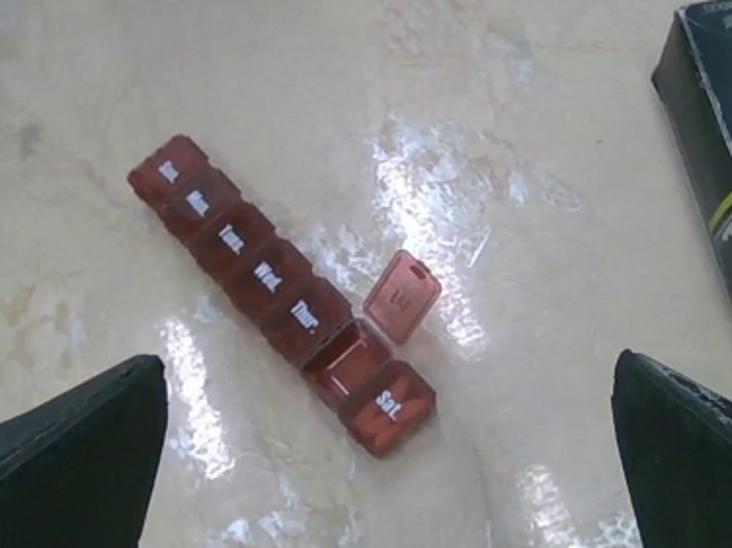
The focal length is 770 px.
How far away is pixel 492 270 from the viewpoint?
1.238 ft

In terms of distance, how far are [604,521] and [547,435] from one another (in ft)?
0.142

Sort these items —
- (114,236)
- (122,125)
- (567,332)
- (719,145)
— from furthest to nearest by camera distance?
(122,125) → (114,236) → (567,332) → (719,145)

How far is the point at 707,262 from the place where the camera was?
36.2 centimetres

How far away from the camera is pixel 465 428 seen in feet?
1.146

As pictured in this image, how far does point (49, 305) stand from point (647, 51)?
34.8cm

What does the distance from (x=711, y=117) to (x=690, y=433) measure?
10.70 inches

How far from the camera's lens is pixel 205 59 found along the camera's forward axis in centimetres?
45.6

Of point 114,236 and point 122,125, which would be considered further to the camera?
point 122,125

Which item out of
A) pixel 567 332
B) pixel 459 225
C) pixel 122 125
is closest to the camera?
pixel 567 332

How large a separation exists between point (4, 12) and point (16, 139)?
10.1cm

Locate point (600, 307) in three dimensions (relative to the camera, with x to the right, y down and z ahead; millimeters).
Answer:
(112, 16, 362)

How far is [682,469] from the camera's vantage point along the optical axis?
11.0 centimetres

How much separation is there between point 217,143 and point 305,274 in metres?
0.112

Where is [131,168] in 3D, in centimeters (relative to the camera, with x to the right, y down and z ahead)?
(-13.0, -5.9, 43.3)

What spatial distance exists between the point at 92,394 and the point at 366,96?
1.099ft

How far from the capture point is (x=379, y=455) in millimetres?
331

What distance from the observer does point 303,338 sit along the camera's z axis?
35.4 cm

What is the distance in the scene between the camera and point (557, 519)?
0.328m

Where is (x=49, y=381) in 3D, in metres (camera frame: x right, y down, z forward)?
(-0.159, 0.054, 0.390)

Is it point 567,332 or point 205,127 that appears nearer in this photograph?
point 567,332

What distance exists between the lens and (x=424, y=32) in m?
0.440
